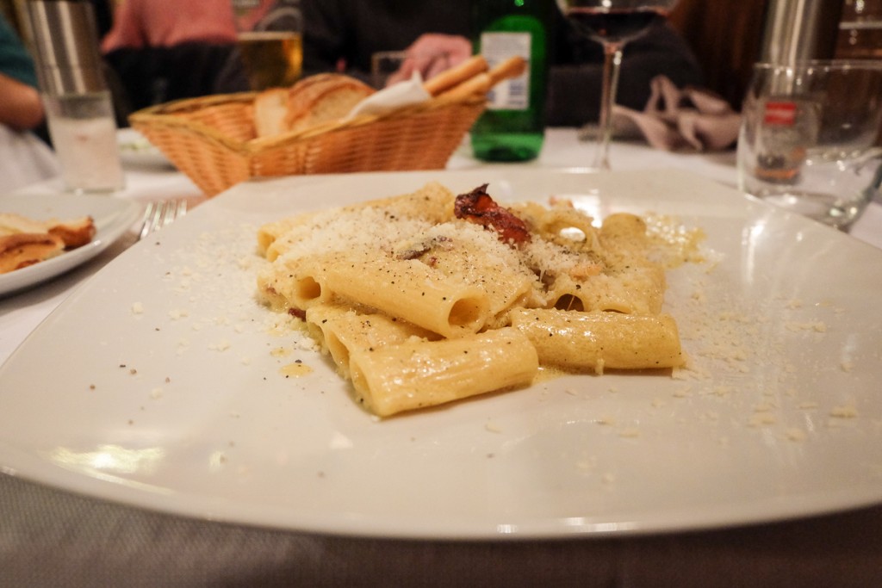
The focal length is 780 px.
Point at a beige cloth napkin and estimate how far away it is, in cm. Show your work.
Pixel: (680, 119)
Endpoints: (613, 112), (740, 124)
Apparent size = sqrt((740 - 613)**2 + (124 - 112)**2) = 128 px
Physical size ~ 11.1 cm
Distance = focal length * physical size / apparent size = 780 * 11.1 / 128 = 67.6 cm
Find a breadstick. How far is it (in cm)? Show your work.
Pixel: (487, 79)
Endpoints: (444, 98), (525, 62)
Apparent size = sqrt((525 - 444)**2 + (98 - 62)**2) = 89 px
Physical size ~ 6.3 cm
Distance = focal length * physical size / apparent size = 780 * 6.3 / 89 = 55.2 cm
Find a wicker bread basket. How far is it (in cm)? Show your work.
Pixel: (307, 151)
Endpoints: (138, 130), (466, 133)
Apparent size = sqrt((466 - 138)**2 + (133 - 130)**2) = 328 px
Physical size ~ 21.5 cm
Distance = focal length * physical size / apparent size = 780 * 21.5 / 328 = 51.1 cm
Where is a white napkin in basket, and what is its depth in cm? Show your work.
Pixel: (393, 98)
Endpoints: (345, 116), (423, 86)
Apparent size = sqrt((423 - 345)**2 + (116 - 86)**2) = 84 px
Physical size ~ 5.4 cm
Distance = focal length * physical size / apparent size = 780 * 5.4 / 84 = 50.1 cm
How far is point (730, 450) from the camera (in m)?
0.264
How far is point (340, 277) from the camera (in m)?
0.342
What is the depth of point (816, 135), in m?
0.474
